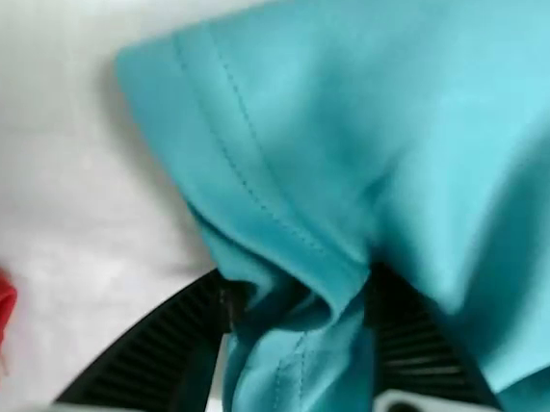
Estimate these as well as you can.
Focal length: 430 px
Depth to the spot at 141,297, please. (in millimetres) It's 132 millimetres away.
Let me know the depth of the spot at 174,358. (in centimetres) Roughly 9.2 centimetres from the viewpoint.
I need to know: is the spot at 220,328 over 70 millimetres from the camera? yes
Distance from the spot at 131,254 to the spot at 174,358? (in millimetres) Straight line: 42 millimetres.
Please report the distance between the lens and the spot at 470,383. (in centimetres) About 8.4 centimetres.
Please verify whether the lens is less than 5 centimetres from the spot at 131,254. no
